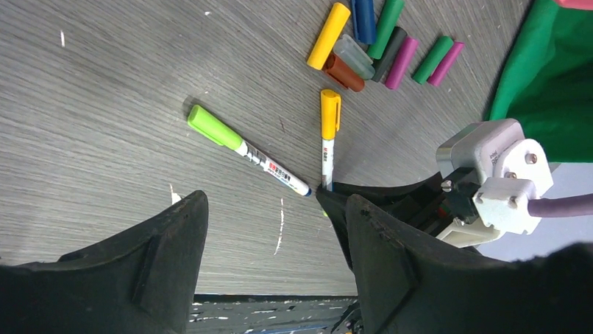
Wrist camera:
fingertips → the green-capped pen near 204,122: 0.074 m.
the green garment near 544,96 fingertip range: 0.426 m.
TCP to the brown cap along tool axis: 0.107 m.
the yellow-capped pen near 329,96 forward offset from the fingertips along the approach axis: 0.101 m.
